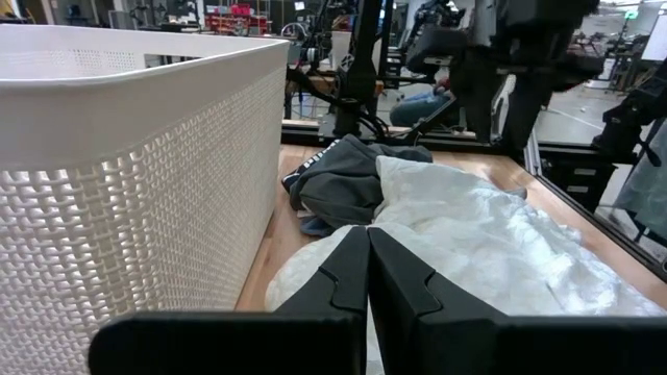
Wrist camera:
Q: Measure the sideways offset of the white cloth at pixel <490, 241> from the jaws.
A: From here, 12.2 cm to the right.
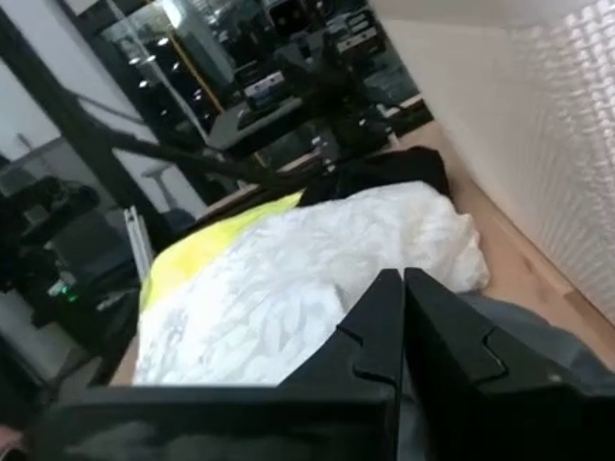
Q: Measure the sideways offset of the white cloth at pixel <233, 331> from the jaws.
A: From here, 8.8 cm to the left.
